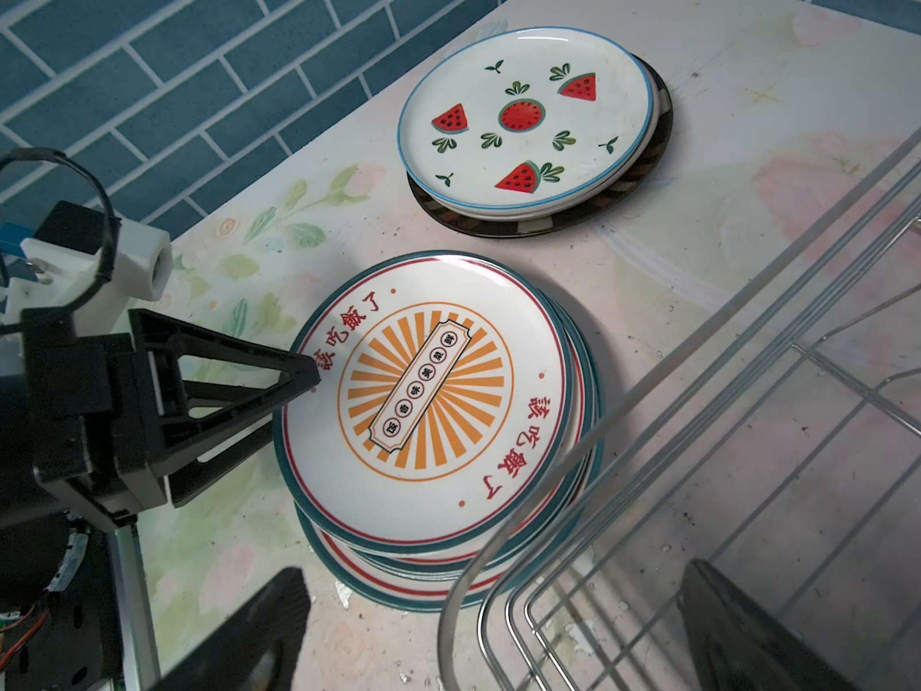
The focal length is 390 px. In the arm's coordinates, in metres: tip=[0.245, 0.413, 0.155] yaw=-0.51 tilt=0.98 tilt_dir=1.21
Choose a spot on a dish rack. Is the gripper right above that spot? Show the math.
Dish rack: at (823, 360)
Going straight down, the gripper lands at: (541, 586)
Gap right in the image ≈ 0.177 m
Gap up in the image ≈ 0.109 m
Image right, in the arm's axes = (cos(yaw), sin(yaw)) = (cos(-0.51), sin(-0.51)) = (0.873, -0.488)
Image up, in the arm's axes = (-sin(yaw), cos(yaw)) = (0.488, 0.873)
Move = gap right * image right + gap up * image up = 0.177 * (0.873, -0.488) + 0.109 * (0.488, 0.873) = (0.208, 0.009) m
New position = tip + move = (0.245, 0.413) + (0.208, 0.009) = (0.453, 0.422) m
Distance to move = sqrt(0.208^2 + 0.009^2) = 0.208 m
Lined up (within 0.02 m)? 0.208 >= 0.02, so no
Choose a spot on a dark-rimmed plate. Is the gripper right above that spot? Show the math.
Dark-rimmed plate: at (652, 149)
Going straight down, the gripper lands at: (541, 586)
Gap right in the image ≈ 0.109 m
Gap up in the image ≈ 0.271 m
Image right, in the arm's axes = (cos(yaw), sin(yaw)) = (cos(-0.51), sin(-0.51)) = (0.873, -0.488)
Image up, in the arm's axes = (-sin(yaw), cos(yaw)) = (0.488, 0.873)
Move = gap right * image right + gap up * image up = 0.109 * (0.873, -0.488) + 0.271 * (0.488, 0.873) = (0.227, 0.183) m
New position = tip + move = (0.245, 0.413) + (0.227, 0.183) = (0.472, 0.596) m
Distance to move = sqrt(0.227^2 + 0.183^2) = 0.292 m
Lined up (within 0.02 m)? 0.292 >= 0.02, so no
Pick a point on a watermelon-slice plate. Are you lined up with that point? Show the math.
Watermelon-slice plate: at (522, 113)
Going straight down, the gripper lands at: (541, 586)
Gap right in the image ≈ 0.015 m (measured in the arm's xy plane; from this camera angle, the point appears left of the landing spot)
Gap up in the image ≈ 0.338 m
Image right, in the arm's axes = (cos(yaw), sin(yaw)) = (cos(-0.51), sin(-0.51)) = (0.873, -0.488)
Image up, in the arm's axes = (-sin(yaw), cos(yaw)) = (0.488, 0.873)
Move = gap right * image right + gap up * image up = 0.015 * (0.873, -0.488) + 0.338 * (0.488, 0.873) = (0.178, 0.288) m
New position = tip + move = (0.245, 0.413) + (0.178, 0.288) = (0.423, 0.701) m
Distance to move = sqrt(0.178^2 + 0.288^2) = 0.339 m
Lined up (within 0.02 m)? 0.339 >= 0.02, so no
